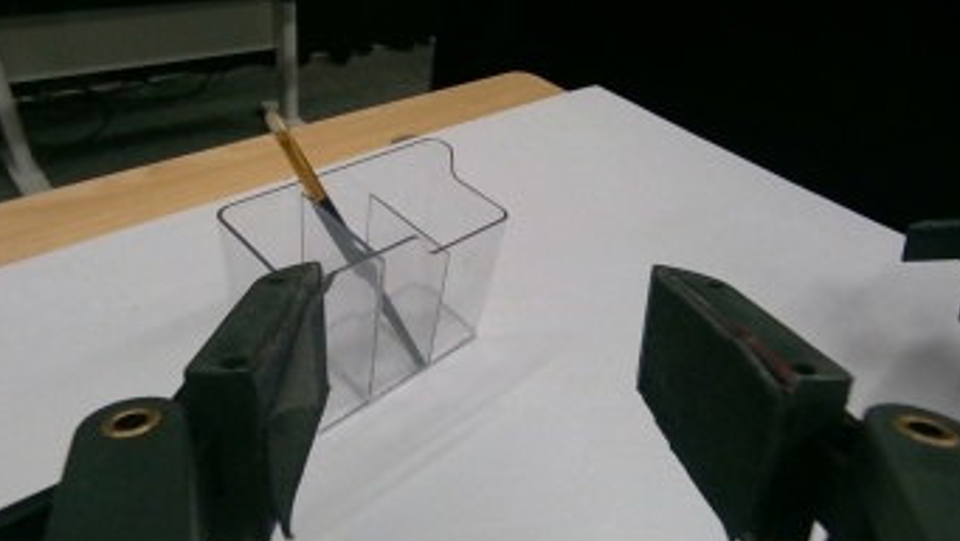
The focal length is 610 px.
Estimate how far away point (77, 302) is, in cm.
34.2
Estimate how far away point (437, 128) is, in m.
0.601
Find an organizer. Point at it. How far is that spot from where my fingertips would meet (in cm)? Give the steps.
Where the fingertips would meet: pixel (477, 323), depth ≈ 11.4 cm
Organizer: pixel (406, 260), depth ≈ 26.2 cm
Forward = object depth − fingertip depth = 26.2 − 11.4 = 14.8 cm
Right of the fingertips ≈ -1.8 cm
Down from the fingertips ≈ -1.7 cm
Distance = √(forward² + right² + down²) = √(14.8² + (-1.8)² + (-1.7)²) = 15.0 cm
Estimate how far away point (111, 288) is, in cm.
35.4
